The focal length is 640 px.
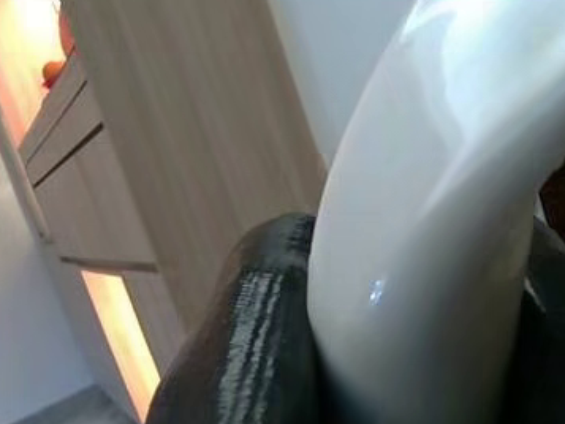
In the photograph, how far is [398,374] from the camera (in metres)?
0.059

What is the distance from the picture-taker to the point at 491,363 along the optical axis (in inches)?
2.37

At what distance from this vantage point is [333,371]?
0.205 ft

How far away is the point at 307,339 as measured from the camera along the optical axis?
63mm

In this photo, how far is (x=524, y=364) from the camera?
0.061 m

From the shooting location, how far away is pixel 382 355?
0.059m

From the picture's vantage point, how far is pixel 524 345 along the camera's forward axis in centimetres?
6.2

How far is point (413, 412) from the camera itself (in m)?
0.061

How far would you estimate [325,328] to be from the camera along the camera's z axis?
0.062m
